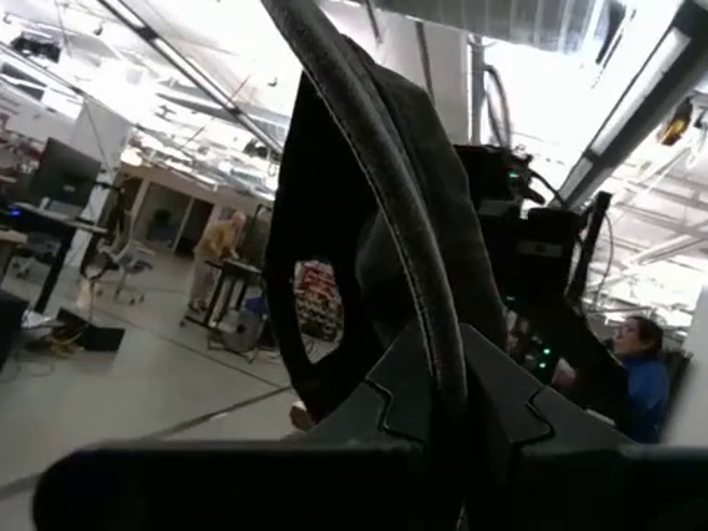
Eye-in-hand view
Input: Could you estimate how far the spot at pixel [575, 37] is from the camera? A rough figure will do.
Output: about 2.1 m
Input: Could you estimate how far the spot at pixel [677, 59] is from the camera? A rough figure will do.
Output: about 1.5 m
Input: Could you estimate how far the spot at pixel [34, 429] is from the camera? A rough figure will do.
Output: about 2.7 m
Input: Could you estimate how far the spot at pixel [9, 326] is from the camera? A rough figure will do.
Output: about 3.1 m
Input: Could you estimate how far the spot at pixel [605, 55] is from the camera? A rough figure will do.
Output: about 2.1 m
